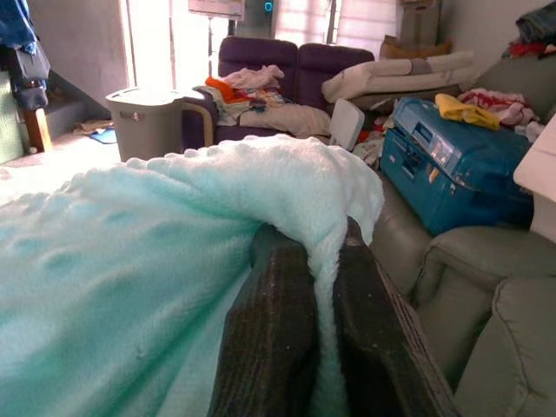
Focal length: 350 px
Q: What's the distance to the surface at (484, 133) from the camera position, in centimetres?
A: 106.0 cm
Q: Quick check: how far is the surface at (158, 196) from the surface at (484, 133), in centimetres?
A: 117.2 cm
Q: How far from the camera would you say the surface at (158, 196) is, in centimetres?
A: 11.5 cm
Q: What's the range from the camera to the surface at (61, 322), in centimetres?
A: 7.9 cm
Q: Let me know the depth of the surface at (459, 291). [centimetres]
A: 85.2 cm
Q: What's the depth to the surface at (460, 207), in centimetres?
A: 94.4 cm
